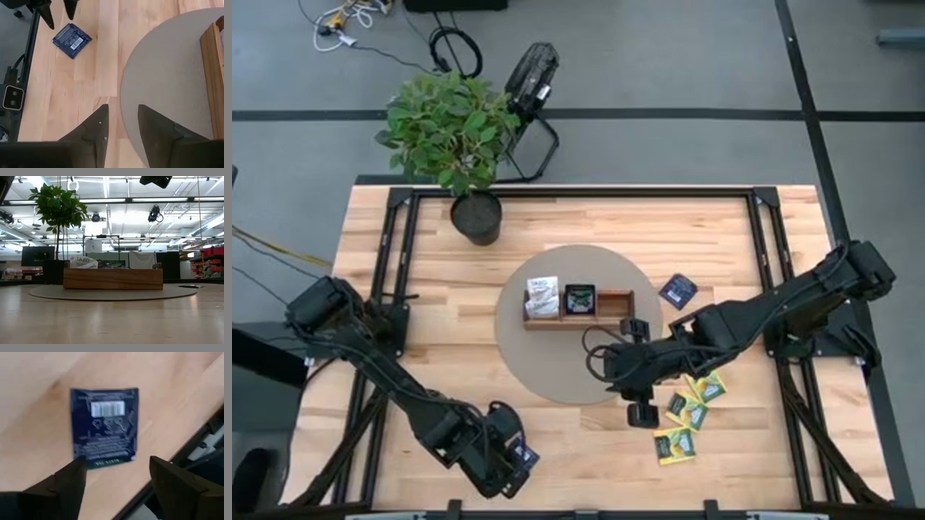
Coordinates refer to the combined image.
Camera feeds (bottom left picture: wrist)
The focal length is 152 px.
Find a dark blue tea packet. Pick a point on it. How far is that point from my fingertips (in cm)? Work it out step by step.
Where the fingertips would meet: at (119, 463), depth: about 11.0 cm
Dark blue tea packet: at (104, 426), depth: about 13.9 cm
Ahead = object depth - fingertip depth = 13.9 - 11.0 = 2.9 cm
Right of the fingertips: about -1.1 cm
Down from the fingertips: about -2.9 cm
Straight-line distance = sqrt(ahead^2 + right^2 + down^2) = sqrt(2.9^2 + (-1.1)^2 + (-2.9)^2) = 4.2 cm
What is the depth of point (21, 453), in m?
0.125
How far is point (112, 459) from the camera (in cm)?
15.4
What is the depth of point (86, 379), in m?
0.125
